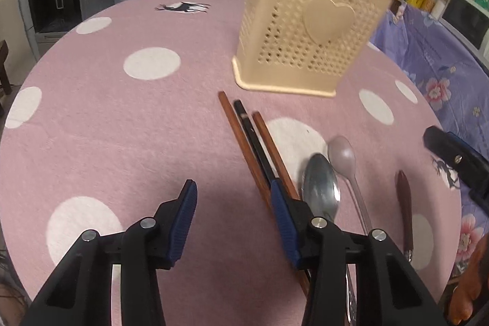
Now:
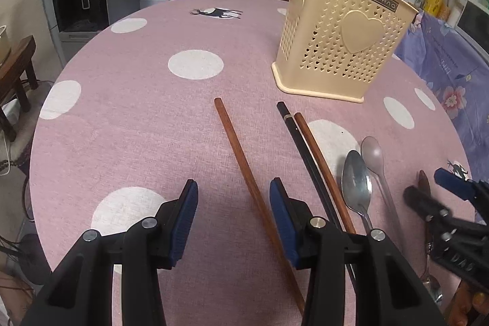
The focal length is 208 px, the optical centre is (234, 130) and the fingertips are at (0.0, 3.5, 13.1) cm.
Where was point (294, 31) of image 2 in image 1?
[250, 22]
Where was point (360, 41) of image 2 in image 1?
[326, 30]
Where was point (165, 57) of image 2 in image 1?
[122, 58]
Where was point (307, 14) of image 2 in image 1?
[262, 2]
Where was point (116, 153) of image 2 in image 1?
[68, 162]
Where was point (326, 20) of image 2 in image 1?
[284, 7]
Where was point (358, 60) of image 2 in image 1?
[326, 50]
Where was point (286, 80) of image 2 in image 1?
[244, 76]
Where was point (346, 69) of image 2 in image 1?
[312, 61]
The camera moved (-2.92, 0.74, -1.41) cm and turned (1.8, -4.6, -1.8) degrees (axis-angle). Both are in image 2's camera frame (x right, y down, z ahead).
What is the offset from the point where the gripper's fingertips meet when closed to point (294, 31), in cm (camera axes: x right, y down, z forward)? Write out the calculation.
Same point in image 1: (250, 22)
Lens distortion: too large to triangulate
Depth by eye: about 18.9 cm
Right of the camera: about 6.1 cm
Down from the camera: about -10.1 cm
From the fingertips = (right, down, depth) - fingertips = (6.1, -10.1, 18.9) - (0.0, 3.5, 13.1) = (6.1, -13.6, 5.8) cm
Between the fingers? no
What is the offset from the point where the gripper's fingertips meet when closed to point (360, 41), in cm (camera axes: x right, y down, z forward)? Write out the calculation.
Same point in image 1: (326, 30)
Lens distortion: too large to triangulate
Depth by eye: about 17.5 cm
Right of the camera: about 13.2 cm
Down from the camera: about -9.3 cm
From the fingertips = (right, down, depth) - fingertips = (13.2, -9.3, 17.5) - (0.0, 3.5, 13.1) = (13.2, -12.8, 4.4) cm
Between the fingers? no
